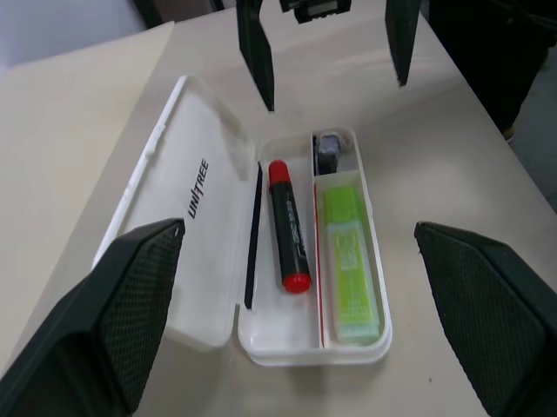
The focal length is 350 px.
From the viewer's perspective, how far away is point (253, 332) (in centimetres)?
20.8

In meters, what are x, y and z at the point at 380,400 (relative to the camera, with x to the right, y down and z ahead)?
(0.051, 0.093, 0.167)

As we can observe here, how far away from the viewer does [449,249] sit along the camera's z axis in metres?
0.084

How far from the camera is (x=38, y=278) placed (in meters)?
0.298

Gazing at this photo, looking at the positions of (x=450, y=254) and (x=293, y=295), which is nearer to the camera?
(x=450, y=254)

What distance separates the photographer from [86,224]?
332mm

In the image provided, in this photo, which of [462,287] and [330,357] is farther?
[330,357]

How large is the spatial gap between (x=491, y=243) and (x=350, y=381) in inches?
5.22

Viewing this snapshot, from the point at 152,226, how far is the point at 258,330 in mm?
138

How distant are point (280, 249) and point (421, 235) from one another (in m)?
0.138

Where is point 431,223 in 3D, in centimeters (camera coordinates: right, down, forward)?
(4.4, 0.4, 9.8)

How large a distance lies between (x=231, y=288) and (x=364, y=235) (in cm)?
9.6

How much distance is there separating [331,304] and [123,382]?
0.161 m

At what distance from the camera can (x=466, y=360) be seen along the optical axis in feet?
0.253

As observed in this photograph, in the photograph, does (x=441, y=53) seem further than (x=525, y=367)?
Yes

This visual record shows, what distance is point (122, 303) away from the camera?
6.3 cm

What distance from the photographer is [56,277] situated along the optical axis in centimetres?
29.4

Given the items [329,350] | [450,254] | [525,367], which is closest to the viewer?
[525,367]

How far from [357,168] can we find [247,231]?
0.105 meters

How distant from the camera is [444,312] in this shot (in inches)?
3.43

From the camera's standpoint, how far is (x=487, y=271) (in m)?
0.069

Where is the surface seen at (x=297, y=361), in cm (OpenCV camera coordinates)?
(1.1, 8.4, 19.1)

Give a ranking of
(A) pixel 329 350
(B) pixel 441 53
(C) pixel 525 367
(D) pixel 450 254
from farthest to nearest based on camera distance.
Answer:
(B) pixel 441 53, (A) pixel 329 350, (D) pixel 450 254, (C) pixel 525 367
